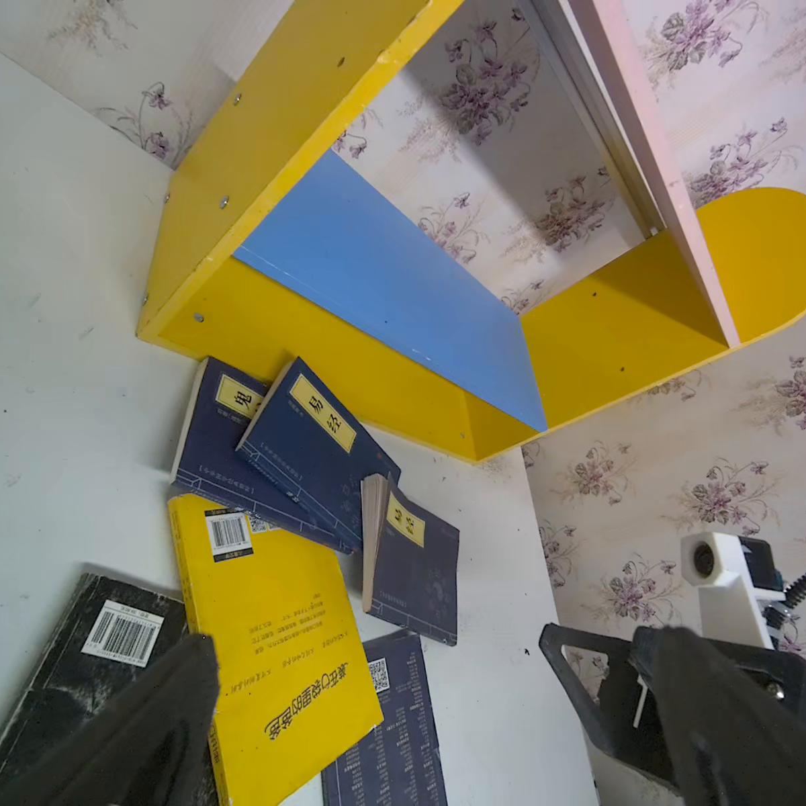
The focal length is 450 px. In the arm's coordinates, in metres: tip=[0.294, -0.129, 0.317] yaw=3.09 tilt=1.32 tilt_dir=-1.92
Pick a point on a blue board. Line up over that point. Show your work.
Blue board: pixel (335, 244)
Where the gripper would land: (15, 761)
Gap right in the image: about 0.034 m
Gap up in the image: about 0.360 m
Image right, in the arm's axes = (cos(yaw), sin(yaw)) = (cos(3.09), sin(3.09)) = (-0.999, 0.052)
Image up, in the arm's axes = (-sin(yaw), cos(yaw)) = (-0.052, -0.999)
Move = gap right * image right + gap up * image up = 0.034 * (-0.999, 0.052) + 0.360 * (-0.052, -0.999) = (-0.053, -0.358) m
Goal = tip + move = (0.294, -0.129) + (-0.053, -0.358) = (0.241, -0.487) m
Distance to move = sqrt((-0.053)^2 + (-0.358)^2) = 0.362 m
Lined up already (within 0.02 m)? 0.362 >= 0.02, so no
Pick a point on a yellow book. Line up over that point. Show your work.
Yellow book: pixel (263, 586)
Where the gripper would land: (15, 761)
Gap right in the image: about 0.109 m
Gap up in the image: about 0.114 m
Image right, in the arm's axes = (cos(yaw), sin(yaw)) = (cos(3.09), sin(3.09)) = (-0.999, 0.052)
Image up, in the arm's axes = (-sin(yaw), cos(yaw)) = (-0.052, -0.999)
Move = gap right * image right + gap up * image up = 0.109 * (-0.999, 0.052) + 0.114 * (-0.052, -0.999) = (-0.115, -0.108) m
Goal = tip + move = (0.294, -0.129) + (-0.115, -0.108) = (0.179, -0.237) m
Distance to move = sqrt((-0.115)^2 + (-0.108)^2) = 0.158 m
Lined up already (within 0.02 m)? 0.158 >= 0.02, so no
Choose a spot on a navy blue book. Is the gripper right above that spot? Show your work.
Navy blue book: pixel (308, 443)
Where the gripper would land: (15, 761)
Gap right in the image: about 0.117 m
Gap up in the image: about 0.245 m
Image right, in the arm's axes = (cos(yaw), sin(yaw)) = (cos(3.09), sin(3.09)) = (-0.999, 0.052)
Image up, in the arm's axes = (-sin(yaw), cos(yaw)) = (-0.052, -0.999)
Move = gap right * image right + gap up * image up = 0.117 * (-0.999, 0.052) + 0.245 * (-0.052, -0.999) = (-0.130, -0.239) m
Goal = tip + move = (0.294, -0.129) + (-0.130, -0.239) = (0.164, -0.368) m
Distance to move = sqrt((-0.130)^2 + (-0.239)^2) = 0.272 m
Lined up (within 0.02 m)? 0.272 >= 0.02, so no
